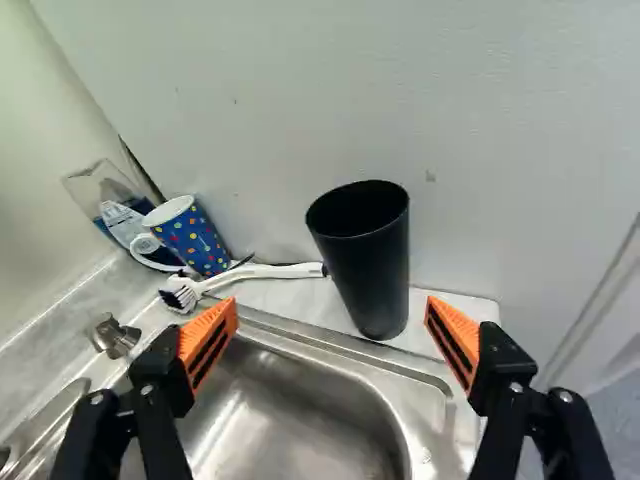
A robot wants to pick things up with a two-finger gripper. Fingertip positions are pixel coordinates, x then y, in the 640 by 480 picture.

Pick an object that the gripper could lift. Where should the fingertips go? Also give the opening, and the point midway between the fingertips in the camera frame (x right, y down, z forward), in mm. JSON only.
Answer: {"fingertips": [[95, 353], [127, 319]], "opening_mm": 59, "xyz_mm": [-342, 136, 369]}

